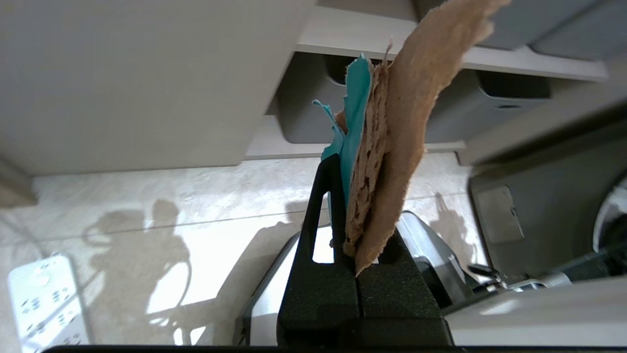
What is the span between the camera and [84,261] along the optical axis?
631 millimetres

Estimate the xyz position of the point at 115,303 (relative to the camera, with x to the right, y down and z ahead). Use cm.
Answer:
(-38.9, 24.2, 62.7)

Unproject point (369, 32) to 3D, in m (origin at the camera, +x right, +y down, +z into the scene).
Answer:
(0.083, -0.219, 0.475)

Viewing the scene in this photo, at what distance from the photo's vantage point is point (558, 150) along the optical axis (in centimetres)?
80.9

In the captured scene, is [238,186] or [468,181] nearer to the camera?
[238,186]

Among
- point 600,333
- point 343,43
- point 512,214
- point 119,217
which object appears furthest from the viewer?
point 512,214

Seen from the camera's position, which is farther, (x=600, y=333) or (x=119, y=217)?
(x=119, y=217)

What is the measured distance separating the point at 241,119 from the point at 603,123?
2.724 feet

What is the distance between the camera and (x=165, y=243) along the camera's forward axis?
2.272 feet

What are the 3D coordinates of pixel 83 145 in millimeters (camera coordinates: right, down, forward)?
(-399, -60, 553)

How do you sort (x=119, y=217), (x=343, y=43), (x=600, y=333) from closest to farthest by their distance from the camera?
(x=600, y=333) → (x=343, y=43) → (x=119, y=217)

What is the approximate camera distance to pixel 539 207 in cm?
84.3

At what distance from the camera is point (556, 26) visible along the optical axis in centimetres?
56.3

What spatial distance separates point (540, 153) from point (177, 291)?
0.97 m

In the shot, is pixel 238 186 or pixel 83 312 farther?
pixel 238 186

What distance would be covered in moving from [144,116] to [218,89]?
0.14m

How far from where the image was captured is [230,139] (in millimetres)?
641

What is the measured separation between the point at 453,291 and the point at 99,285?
0.69 meters

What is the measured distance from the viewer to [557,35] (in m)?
0.58

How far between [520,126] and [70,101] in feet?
3.29

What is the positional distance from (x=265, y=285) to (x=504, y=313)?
1.097 ft

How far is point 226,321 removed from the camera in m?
0.69

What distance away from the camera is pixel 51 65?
362 millimetres
